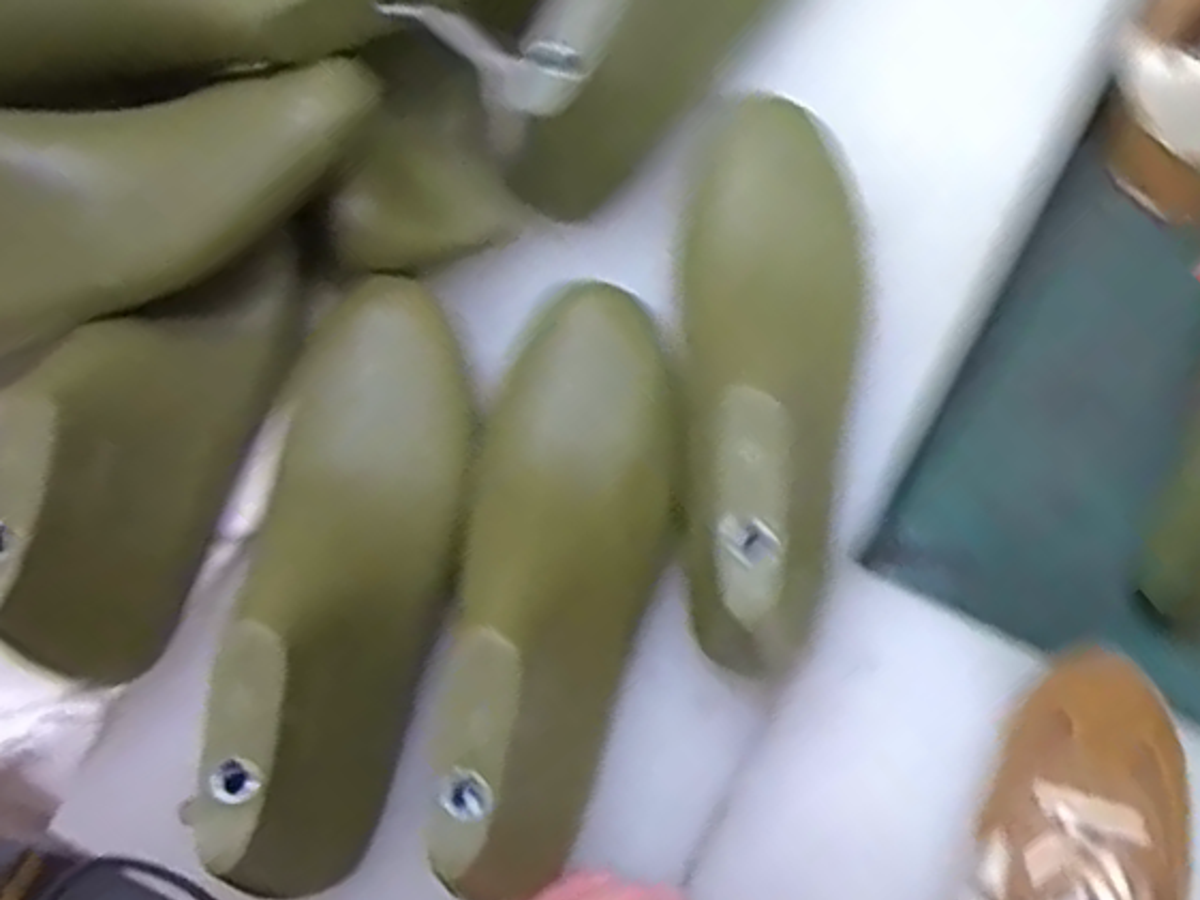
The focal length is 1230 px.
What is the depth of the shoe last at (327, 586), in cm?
47.2
